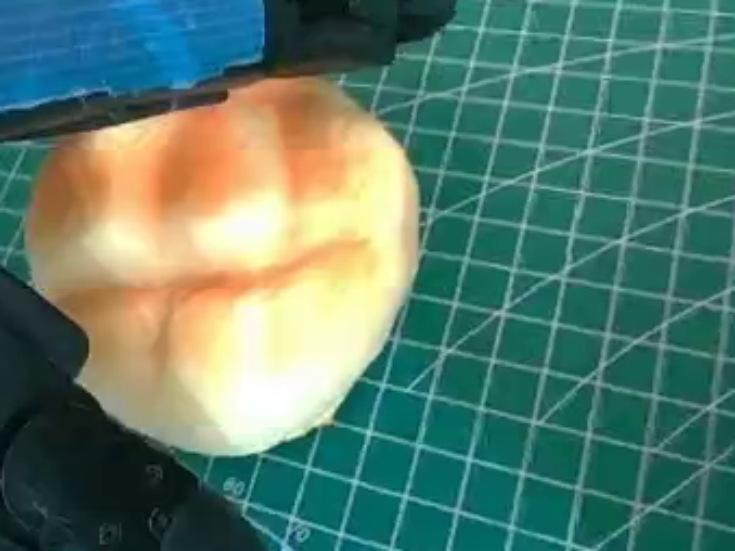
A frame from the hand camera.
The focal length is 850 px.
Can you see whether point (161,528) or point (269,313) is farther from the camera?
point (269,313)
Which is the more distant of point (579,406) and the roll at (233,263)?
point (579,406)
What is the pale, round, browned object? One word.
Bread
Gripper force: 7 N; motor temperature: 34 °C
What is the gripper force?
The gripper force is 7 N.
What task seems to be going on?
Gripping a soft round item
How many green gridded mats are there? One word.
One
